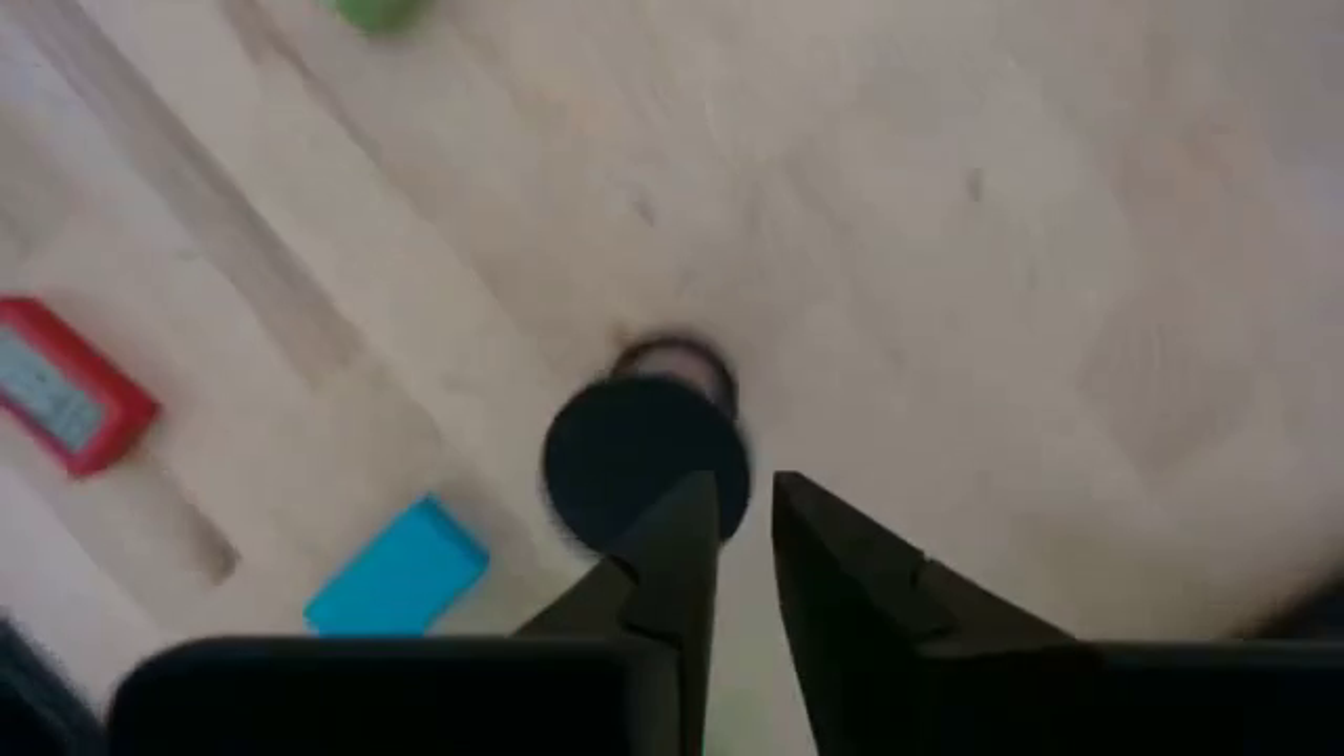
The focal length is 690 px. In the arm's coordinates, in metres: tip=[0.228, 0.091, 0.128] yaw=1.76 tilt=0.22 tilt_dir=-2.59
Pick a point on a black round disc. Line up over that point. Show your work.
Black round disc: pixel (637, 433)
Spot straight below the gripper: (736, 437)
Offset right in the image ≈ -0.022 m
Offset up in the image ≈ 0.001 m
Image right, in the arm's axes = (cos(yaw), sin(yaw)) = (cos(1.76), sin(1.76)) = (-0.188, 0.982)
Image up, in the arm's axes = (-sin(yaw), cos(yaw)) = (-0.982, -0.188)
Move = offset right * image right + offset up * image up = -0.022 * (-0.188, 0.982) + 0.001 * (-0.982, -0.188) = (0.003, -0.022) m
Target = tip + move = (0.228, 0.091) + (0.003, -0.022) = (0.231, 0.069) m
Length of the move = sqrt(0.003^2 + (-0.022)^2) = 0.022 m
Lined up to begin with (within 0.02 m)? 0.022 >= 0.02, so no
